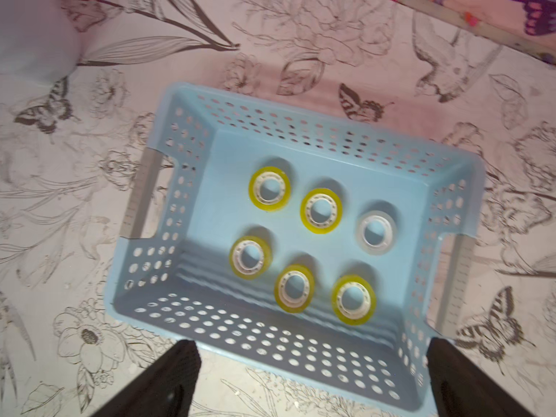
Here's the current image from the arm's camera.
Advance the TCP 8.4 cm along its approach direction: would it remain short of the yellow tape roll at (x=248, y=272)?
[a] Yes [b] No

[a] Yes

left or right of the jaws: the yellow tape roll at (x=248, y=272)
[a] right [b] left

[b] left

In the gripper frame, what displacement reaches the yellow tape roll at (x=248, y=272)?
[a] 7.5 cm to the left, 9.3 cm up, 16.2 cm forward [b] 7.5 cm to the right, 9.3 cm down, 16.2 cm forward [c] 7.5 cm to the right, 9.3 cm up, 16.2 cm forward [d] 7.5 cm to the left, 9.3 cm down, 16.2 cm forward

[d] 7.5 cm to the left, 9.3 cm down, 16.2 cm forward

